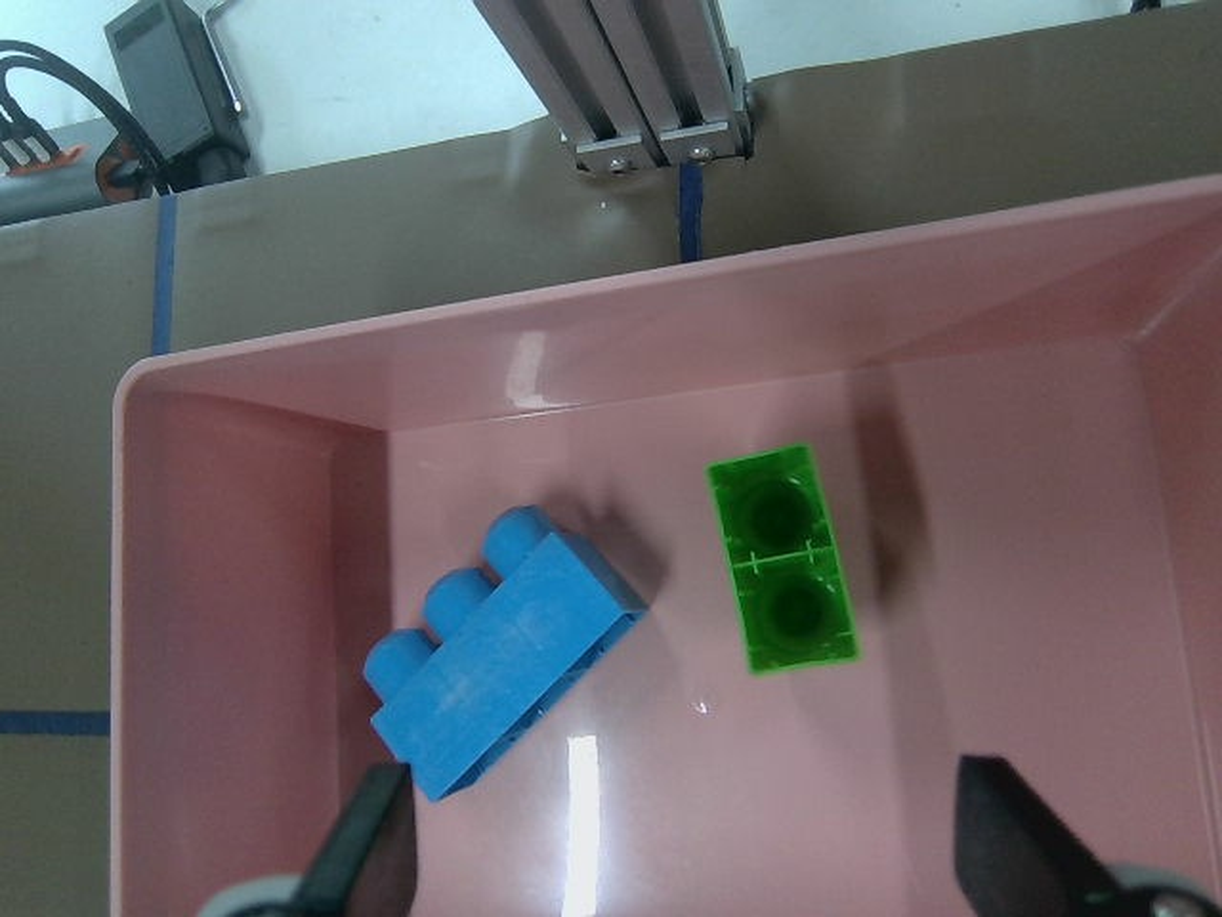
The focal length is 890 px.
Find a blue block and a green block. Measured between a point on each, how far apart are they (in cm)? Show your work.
Blue block: at (520, 639), depth ≈ 30.0 cm
Green block: at (778, 535), depth ≈ 27.5 cm
Gap across the image ≈ 9.0 cm
Depth gap = 30.0 - 27.5 = 2.5 cm
Distance = √(gap across the image² + depth gap²) = √(9.0² + 2.5²) = 9.3 cm
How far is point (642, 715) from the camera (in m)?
0.321
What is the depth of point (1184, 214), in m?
0.210
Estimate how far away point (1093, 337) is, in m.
0.294
